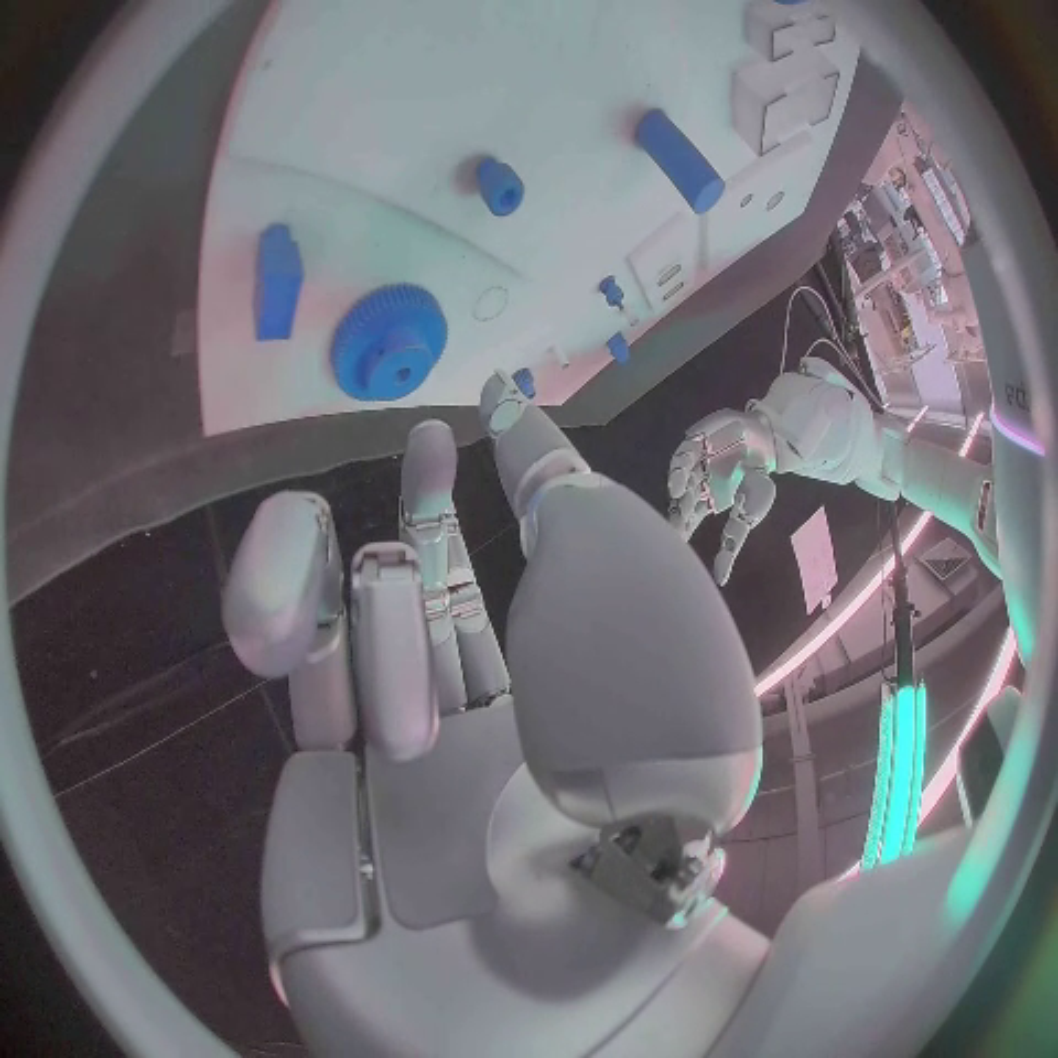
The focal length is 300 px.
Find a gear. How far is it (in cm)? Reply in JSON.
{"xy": [389, 340], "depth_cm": 11.5}
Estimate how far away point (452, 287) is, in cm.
13.1
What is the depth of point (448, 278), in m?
0.125
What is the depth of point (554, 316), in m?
0.208
